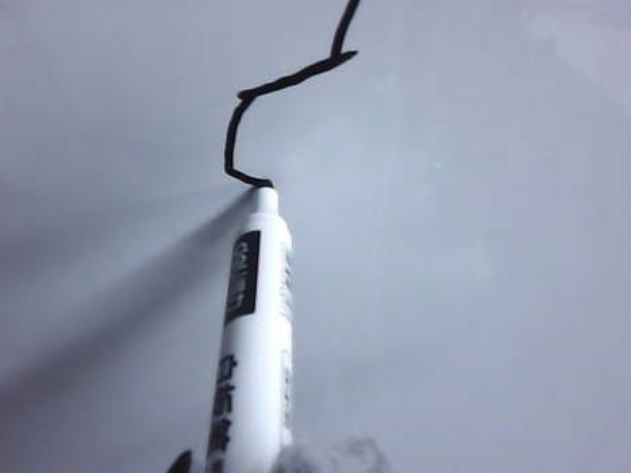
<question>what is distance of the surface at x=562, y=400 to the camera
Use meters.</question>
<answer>0.205 meters</answer>
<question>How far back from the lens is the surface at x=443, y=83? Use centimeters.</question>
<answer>15.8 centimeters</answer>
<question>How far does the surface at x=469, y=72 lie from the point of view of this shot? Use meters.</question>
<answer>0.157 meters</answer>
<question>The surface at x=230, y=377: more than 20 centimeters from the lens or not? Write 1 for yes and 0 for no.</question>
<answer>0</answer>
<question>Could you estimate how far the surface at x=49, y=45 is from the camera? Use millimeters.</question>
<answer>155 millimeters</answer>
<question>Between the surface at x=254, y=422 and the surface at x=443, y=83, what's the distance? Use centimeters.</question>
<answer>9.8 centimeters</answer>
